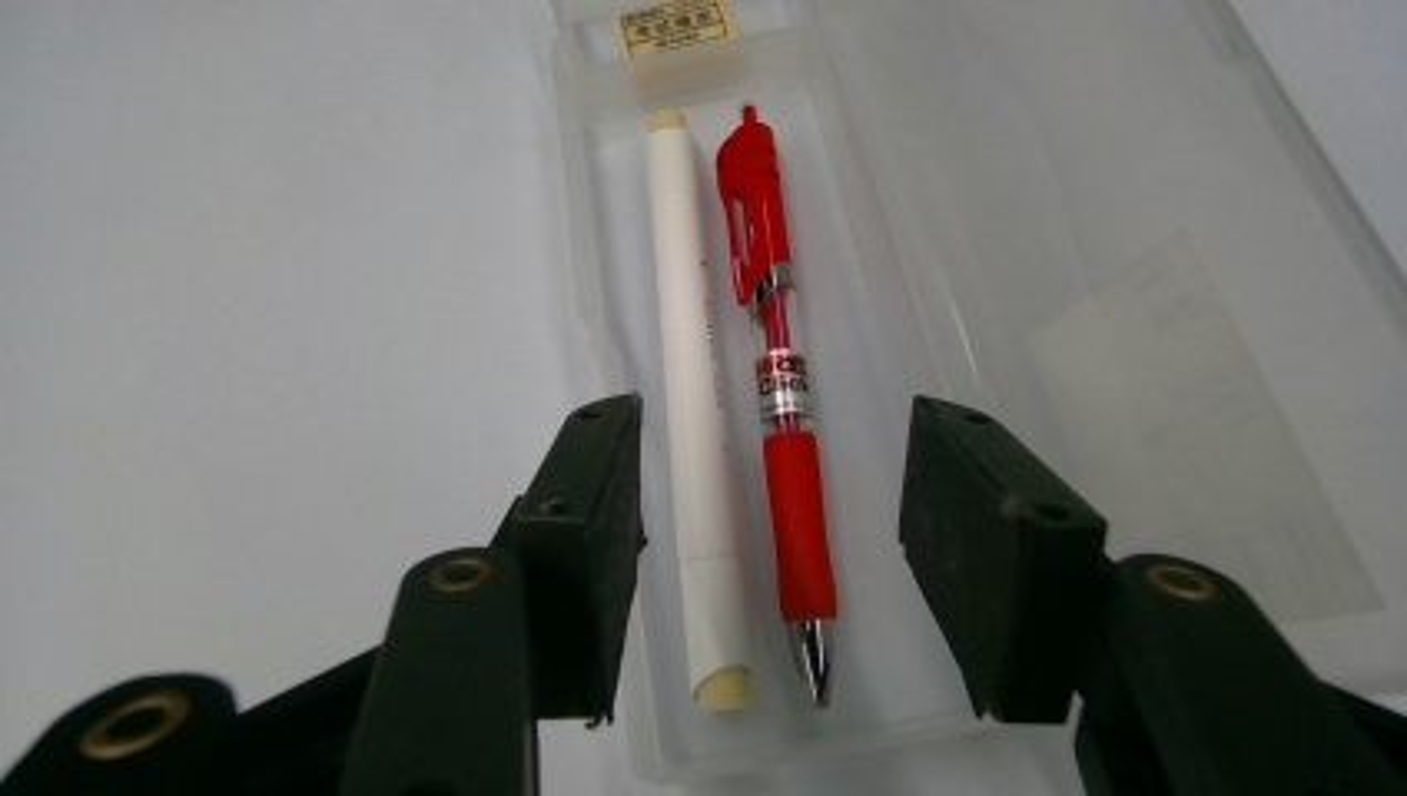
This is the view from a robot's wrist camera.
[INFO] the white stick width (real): 0.5 in
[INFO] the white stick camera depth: 6.4 in
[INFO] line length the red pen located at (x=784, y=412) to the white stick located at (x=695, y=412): 0.8 in
